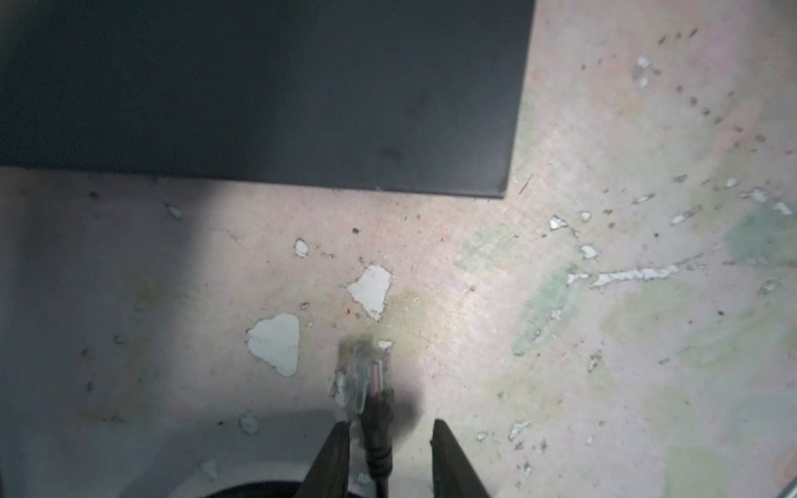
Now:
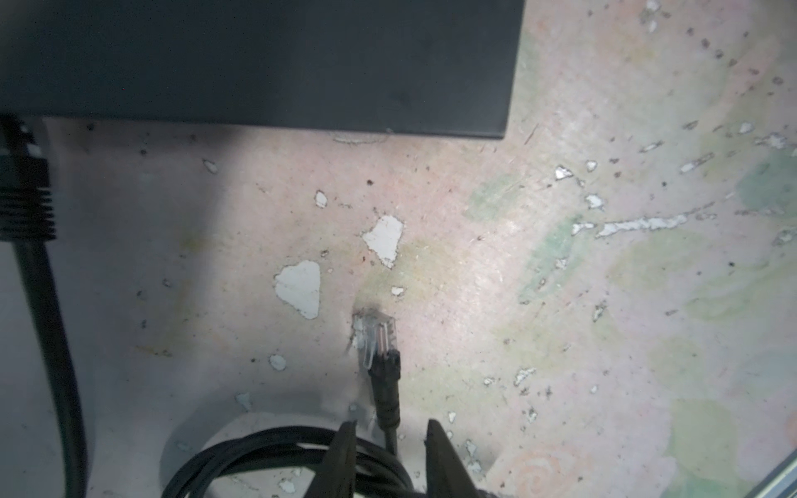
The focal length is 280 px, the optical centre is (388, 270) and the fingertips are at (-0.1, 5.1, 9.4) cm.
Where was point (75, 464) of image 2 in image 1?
out of view
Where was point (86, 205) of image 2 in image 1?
[21, 253]
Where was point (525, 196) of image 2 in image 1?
[519, 246]
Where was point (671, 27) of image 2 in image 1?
[661, 83]
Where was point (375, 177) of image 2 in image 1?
[361, 225]
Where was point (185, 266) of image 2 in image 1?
[142, 321]
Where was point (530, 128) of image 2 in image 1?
[524, 178]
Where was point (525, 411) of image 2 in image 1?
[520, 466]
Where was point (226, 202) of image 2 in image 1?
[192, 251]
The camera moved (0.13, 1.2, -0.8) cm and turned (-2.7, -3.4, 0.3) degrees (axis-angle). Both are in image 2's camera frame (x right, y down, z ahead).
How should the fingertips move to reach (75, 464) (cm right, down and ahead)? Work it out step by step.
Match in image 1: out of view, so can't triangulate
Depth ~ 10.8 cm
Right of the camera ~ -12.2 cm
Down from the camera ~ 7.0 cm
Offset = (right, down, depth) - fingertips = (-12.2, 7.0, 10.8) - (-0.1, 5.1, 9.4) = (-12.1, 1.9, 1.4) cm
Between the fingers? no
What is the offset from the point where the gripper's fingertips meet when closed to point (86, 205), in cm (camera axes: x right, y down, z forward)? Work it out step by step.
Match in image 1: (21, 253)
Lens distortion: small, but non-square pixels can throw off triangulation
Depth ~ 9.1 cm
Right of the camera = (x - centre x) * depth / focal length = (86 - 388) * 9.1 / 280 = -9.8 cm
Down from the camera = (y - centre y) * depth / focal length = (205 - 270) * 9.1 / 280 = -2.1 cm
Offset = (right, down, depth) - fingertips = (-9.8, -2.1, 9.1) - (-0.1, 5.1, 9.4) = (-9.7, -7.2, -0.3) cm
Between the fingers? no
